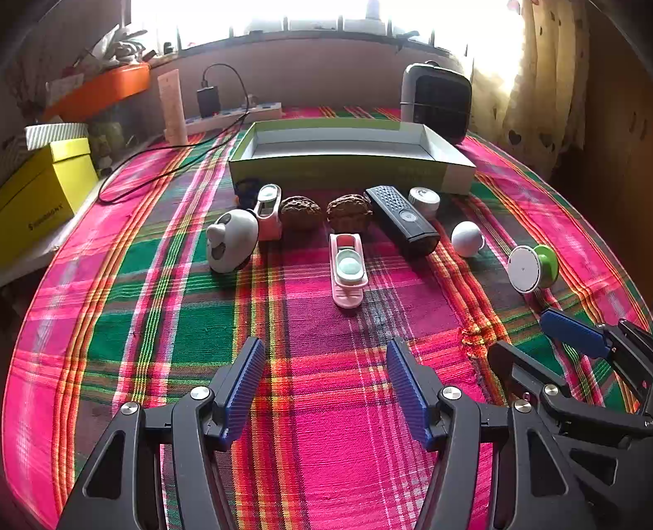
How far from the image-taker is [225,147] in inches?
12.95

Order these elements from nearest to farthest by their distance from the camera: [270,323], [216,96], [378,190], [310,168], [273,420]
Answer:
1. [273,420]
2. [270,323]
3. [378,190]
4. [310,168]
5. [216,96]

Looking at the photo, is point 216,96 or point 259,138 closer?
point 259,138

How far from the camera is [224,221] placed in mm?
160

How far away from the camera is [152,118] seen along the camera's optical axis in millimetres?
475

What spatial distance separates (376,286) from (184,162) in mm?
320

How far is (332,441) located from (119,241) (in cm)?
24.4

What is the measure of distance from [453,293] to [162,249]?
0.22 m

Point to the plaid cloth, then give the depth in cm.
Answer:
(325,473), 8.0 cm

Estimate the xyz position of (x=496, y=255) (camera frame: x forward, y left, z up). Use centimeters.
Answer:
(17.5, -13.8, 0.9)

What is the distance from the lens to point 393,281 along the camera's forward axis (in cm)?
15.4

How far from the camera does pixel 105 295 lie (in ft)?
0.47

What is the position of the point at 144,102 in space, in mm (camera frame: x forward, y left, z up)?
(437, 467, 430)

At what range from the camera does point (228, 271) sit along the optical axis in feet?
0.51

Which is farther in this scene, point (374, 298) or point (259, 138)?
point (259, 138)

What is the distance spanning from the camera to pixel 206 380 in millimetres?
108

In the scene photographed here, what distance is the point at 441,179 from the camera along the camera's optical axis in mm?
225

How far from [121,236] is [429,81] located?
1.452 ft
